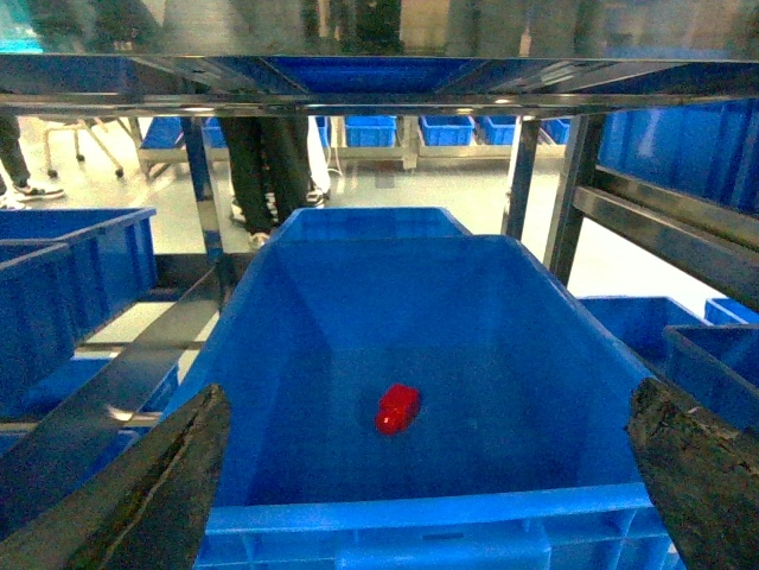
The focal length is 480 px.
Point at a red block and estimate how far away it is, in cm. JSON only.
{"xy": [397, 407], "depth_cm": 53.0}
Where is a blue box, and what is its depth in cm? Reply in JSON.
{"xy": [415, 514], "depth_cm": 22.9}
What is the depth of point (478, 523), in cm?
23.5
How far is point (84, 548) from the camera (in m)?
0.061
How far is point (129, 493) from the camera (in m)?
0.070
